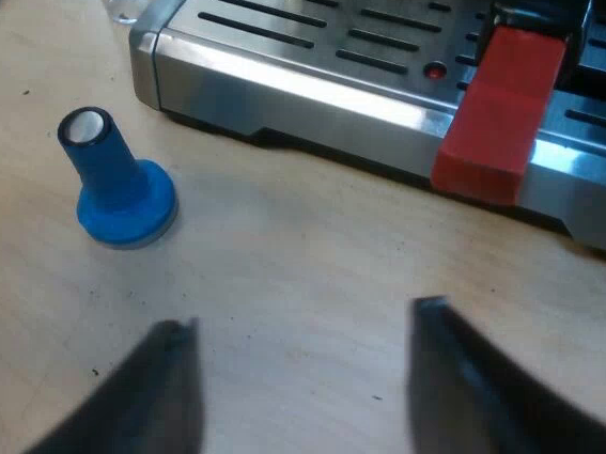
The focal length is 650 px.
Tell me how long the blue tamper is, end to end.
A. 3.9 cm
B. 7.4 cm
B. 7.4 cm
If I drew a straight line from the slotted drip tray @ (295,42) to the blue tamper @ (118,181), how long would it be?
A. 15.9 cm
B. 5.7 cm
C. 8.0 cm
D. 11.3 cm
D. 11.3 cm
